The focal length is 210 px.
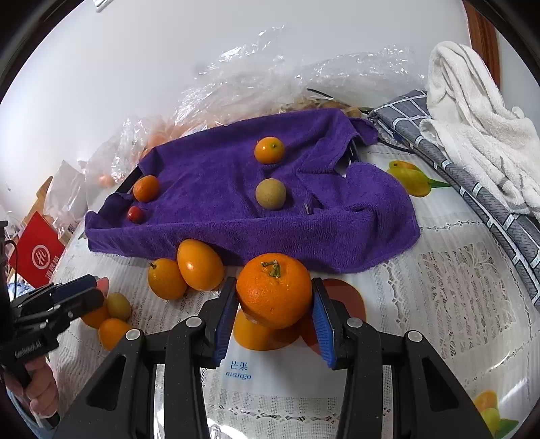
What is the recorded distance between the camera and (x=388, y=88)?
8.70 inches

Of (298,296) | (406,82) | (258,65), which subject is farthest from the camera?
(258,65)

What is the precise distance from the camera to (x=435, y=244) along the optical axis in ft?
0.403

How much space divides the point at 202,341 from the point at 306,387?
66 mm

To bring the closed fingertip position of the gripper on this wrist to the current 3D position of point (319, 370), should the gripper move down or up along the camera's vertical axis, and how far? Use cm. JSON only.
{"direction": "down", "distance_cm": 4.2}

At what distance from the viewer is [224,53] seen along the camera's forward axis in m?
0.252

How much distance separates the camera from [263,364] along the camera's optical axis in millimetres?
104

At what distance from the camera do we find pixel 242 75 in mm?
285

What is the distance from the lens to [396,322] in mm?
99

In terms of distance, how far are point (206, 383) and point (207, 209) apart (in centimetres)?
15.8

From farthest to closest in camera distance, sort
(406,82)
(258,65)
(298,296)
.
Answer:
(258,65)
(406,82)
(298,296)

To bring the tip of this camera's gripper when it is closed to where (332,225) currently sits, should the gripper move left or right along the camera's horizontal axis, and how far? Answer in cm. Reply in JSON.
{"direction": "right", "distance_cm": 3.3}

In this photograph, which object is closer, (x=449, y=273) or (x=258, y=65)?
(x=449, y=273)

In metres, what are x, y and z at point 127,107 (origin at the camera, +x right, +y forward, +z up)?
(-0.358, 0.350, 0.298)

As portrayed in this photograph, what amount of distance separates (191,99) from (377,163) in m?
0.322

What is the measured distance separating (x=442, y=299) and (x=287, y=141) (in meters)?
0.234

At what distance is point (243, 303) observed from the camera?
0.330 feet

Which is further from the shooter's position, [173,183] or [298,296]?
[173,183]

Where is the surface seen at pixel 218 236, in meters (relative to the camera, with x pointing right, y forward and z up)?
(-0.038, 0.140, -0.005)

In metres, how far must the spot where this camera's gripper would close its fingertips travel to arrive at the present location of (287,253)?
0.023

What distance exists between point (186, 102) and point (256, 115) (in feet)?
0.486

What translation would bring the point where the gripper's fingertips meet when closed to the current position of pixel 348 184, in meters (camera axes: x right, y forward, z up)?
(0.056, 0.021, 0.071)

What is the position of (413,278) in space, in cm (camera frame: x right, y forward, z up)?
(9.2, 11.3, -3.2)

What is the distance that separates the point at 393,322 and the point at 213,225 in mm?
130

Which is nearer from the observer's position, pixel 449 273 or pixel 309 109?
pixel 449 273

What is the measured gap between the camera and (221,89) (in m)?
0.296

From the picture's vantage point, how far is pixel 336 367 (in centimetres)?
6.3
